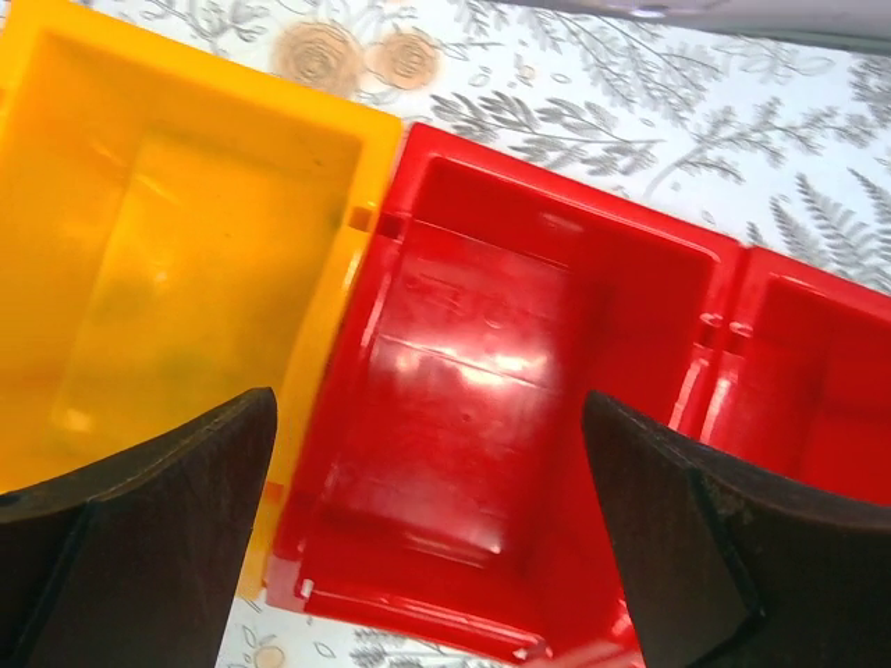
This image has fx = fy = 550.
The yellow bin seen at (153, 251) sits 159mm from the gripper's fingertips.
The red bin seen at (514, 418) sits 113mm from the gripper's fingertips.
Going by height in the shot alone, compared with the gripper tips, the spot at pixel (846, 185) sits higher.
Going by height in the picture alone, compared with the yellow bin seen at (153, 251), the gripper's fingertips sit lower.
